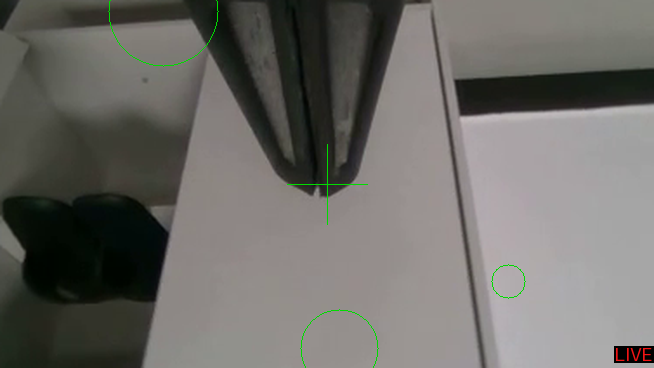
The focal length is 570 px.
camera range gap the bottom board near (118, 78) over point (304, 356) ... 35.0 centimeters
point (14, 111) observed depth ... 75.0 centimeters
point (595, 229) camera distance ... 80.8 centimeters
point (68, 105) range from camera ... 85.3 centimeters
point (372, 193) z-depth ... 53.6 centimeters
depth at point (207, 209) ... 55.7 centimeters
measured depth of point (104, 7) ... 86.7 centimeters
